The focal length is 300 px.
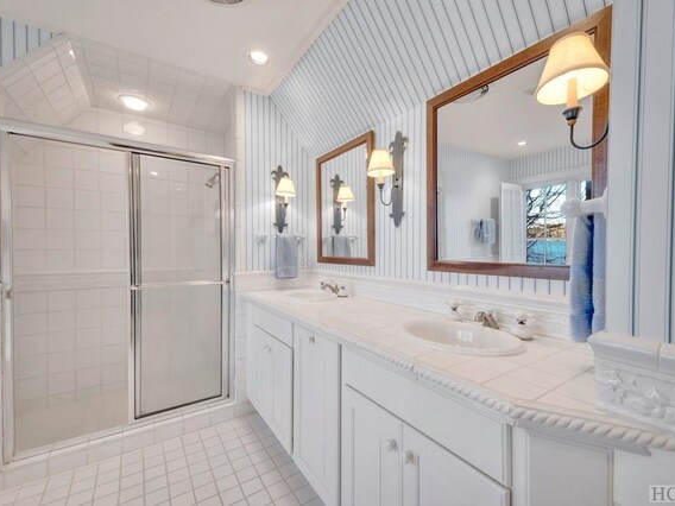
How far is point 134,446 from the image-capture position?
1.90m

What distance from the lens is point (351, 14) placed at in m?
1.47

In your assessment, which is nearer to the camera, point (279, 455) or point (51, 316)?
point (279, 455)

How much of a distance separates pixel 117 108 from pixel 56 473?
8.21ft

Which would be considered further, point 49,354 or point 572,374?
point 49,354

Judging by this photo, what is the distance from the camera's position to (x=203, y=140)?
2.83 m

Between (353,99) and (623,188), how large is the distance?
1.59 m

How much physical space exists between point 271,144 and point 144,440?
220cm

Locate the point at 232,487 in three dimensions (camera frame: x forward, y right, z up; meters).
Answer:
(1.55, -0.53, -1.20)

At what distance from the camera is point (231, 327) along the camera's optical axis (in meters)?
2.27

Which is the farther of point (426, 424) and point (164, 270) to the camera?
point (164, 270)

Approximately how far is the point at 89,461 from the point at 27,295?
51.0 inches

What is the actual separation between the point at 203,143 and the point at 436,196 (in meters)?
2.34

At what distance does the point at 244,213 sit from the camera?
7.37ft

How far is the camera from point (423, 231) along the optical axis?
1.53 meters

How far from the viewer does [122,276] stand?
2579mm

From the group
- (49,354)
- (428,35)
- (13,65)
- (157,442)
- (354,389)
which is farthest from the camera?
(49,354)

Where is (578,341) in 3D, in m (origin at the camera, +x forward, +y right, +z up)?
(0.76, 0.63, -0.23)

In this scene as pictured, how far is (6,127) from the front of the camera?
1606mm

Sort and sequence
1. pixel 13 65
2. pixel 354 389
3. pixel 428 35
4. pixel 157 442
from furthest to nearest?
1. pixel 157 442
2. pixel 13 65
3. pixel 428 35
4. pixel 354 389

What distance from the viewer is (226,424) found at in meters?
2.13

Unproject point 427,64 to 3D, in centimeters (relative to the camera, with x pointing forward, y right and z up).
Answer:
(139, 42, 88)

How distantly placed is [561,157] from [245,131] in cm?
200
